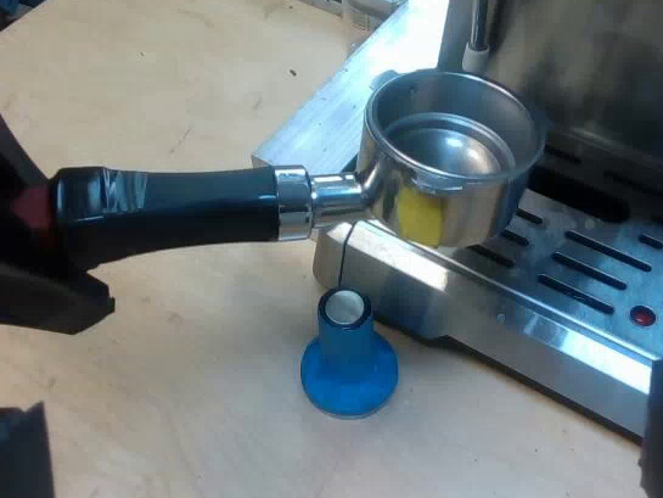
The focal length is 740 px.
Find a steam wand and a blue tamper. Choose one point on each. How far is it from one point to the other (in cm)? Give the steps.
Steam wand: at (479, 16), depth ≈ 38.4 cm
Blue tamper: at (348, 361), depth ≈ 35.3 cm
Offset in the image plane ≈ 18.6 cm
Depth offset = 38.4 - 35.3 = 3.1 cm
Total distance = √(offset in the image plane² + depth offset²) = √(18.6² + 3.1²) = 18.9 cm
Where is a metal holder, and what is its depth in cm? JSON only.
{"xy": [455, 147], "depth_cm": 27.4}
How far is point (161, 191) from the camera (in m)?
0.244
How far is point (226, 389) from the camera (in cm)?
39.2
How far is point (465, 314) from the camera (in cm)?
35.8
